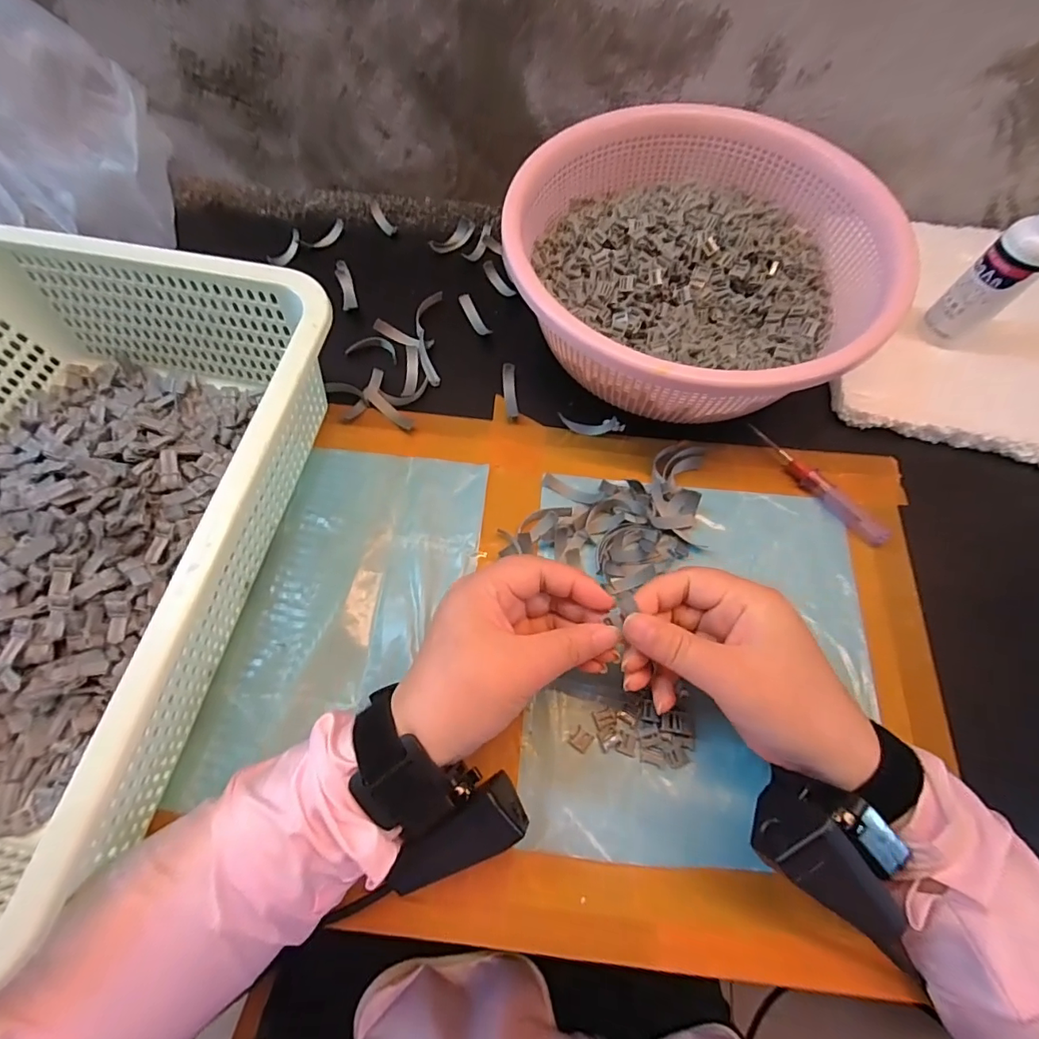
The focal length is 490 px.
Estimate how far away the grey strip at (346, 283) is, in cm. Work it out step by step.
Edge pixels: (339, 259), (351, 311)
Actual span across the view ≈ 4.8 cm
Apparent span = √((351 - 339)² + (311 - 259)²) = 53 px
Distance = focal length · actual span / apparent span = 490 · 4.8 / 53 = 44.4 cm
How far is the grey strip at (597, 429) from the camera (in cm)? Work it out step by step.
Edge pixels: (563, 424), (624, 427)
Actual span across the view ≈ 4.8 cm
Apparent span = √((624 - 563)² + (427 - 424)²) = 61 px
Distance = focal length · actual span / apparent span = 490 · 4.8 / 61 = 38.6 cm
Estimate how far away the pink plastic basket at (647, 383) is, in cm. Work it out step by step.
Edge pixels: (503, 257), (918, 257)
Actual span across the view ≈ 32.0 cm
Apparent span = 918 - 503 = 415 px
Distance = focal length · actual span / apparent span = 490 · 32.0 / 415 = 37.8 cm
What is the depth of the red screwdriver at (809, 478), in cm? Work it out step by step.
Edge pixels: (748, 428), (885, 543)
Actual span across the view ≈ 13.4 cm
Apparent span = √((885 - 748)² + (543 - 428)²) = 179 px
Distance = focal length · actual span / apparent span = 490 · 13.4 / 179 = 36.7 cm
